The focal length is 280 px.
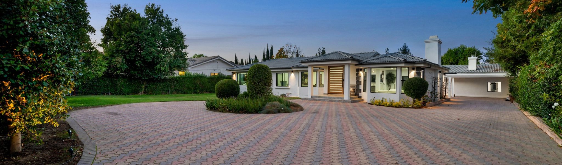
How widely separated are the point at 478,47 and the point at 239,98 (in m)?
59.7

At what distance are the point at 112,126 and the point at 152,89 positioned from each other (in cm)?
1861

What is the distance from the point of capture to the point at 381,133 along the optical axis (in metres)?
7.03

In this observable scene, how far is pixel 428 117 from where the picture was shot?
34.6 feet

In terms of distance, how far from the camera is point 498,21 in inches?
883

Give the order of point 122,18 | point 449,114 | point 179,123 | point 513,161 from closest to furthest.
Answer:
point 513,161 → point 179,123 → point 449,114 → point 122,18

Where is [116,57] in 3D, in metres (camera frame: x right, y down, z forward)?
(-13.19, -1.99, 22.05)

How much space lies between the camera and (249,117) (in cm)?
1007

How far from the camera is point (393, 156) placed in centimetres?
490

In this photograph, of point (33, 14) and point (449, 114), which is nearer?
point (33, 14)

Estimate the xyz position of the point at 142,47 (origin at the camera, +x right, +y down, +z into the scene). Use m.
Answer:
(-11.54, -2.91, 22.88)

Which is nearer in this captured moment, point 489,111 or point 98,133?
point 98,133

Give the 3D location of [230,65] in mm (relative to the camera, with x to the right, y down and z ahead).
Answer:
(-6816, -2372, 37438)

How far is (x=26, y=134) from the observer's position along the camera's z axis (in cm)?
506

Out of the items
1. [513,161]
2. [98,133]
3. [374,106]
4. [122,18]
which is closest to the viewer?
[513,161]

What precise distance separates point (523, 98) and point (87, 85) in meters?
27.2

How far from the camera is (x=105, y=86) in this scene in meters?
22.3

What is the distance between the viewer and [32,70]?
3773 mm

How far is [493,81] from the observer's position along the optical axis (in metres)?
27.4

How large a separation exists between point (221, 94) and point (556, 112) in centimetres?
1297

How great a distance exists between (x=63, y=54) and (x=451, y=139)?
7986 mm

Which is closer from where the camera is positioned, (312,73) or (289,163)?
(289,163)

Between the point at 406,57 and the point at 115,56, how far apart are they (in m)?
21.6
